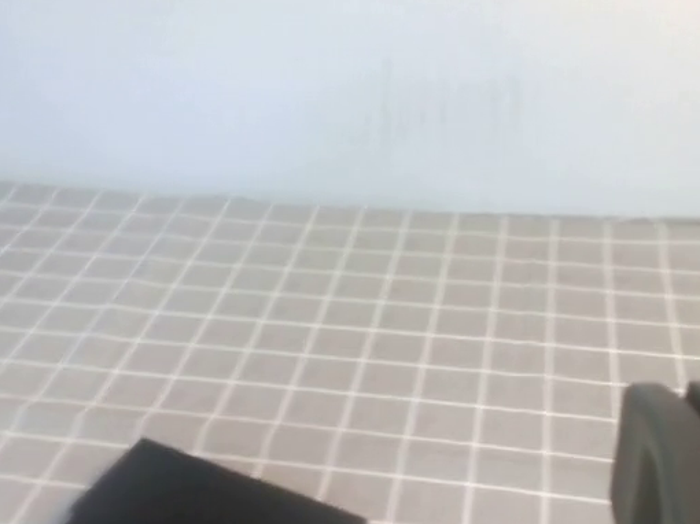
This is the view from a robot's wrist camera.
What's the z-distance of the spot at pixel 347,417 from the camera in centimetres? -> 59.4 cm.
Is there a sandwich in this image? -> No.
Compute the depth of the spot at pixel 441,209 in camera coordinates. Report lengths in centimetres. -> 82.6 cm.
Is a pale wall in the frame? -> Yes.
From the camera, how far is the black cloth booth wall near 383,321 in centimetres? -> I don't see the black cloth booth wall anywhere in the frame.
